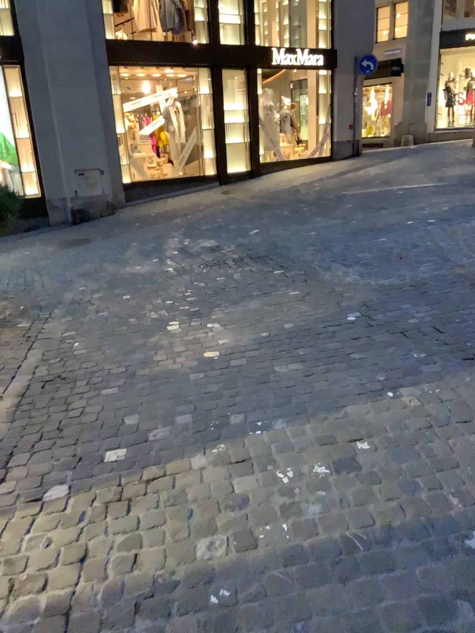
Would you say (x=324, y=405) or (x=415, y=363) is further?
(x=415, y=363)

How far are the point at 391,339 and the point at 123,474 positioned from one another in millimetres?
1872

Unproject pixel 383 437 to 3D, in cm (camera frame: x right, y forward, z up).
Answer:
(63, 227, -55)

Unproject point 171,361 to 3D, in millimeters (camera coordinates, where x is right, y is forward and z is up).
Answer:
(-427, 3426, -334)

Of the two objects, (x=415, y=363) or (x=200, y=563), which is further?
(x=415, y=363)

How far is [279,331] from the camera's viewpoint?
3699mm

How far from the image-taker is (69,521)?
199cm

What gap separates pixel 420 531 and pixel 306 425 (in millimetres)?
807

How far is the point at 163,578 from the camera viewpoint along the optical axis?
1.66 m

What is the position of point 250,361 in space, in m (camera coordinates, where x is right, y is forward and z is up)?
(0.08, 3.27, -0.32)

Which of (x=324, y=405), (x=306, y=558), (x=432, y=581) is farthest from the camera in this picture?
(x=324, y=405)

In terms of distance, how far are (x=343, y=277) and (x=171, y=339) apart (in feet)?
6.03

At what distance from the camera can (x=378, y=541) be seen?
1698 mm

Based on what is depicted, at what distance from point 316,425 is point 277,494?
0.52 meters

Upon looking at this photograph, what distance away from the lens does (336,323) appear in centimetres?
370

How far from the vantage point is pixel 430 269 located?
4.64m

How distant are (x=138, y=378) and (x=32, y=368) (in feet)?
2.91

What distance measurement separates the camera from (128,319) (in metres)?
4.42

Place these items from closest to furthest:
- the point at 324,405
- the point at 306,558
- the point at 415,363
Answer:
1. the point at 306,558
2. the point at 324,405
3. the point at 415,363

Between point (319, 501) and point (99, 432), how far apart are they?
122cm

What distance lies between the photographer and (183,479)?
7.10ft

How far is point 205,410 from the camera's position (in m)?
2.73
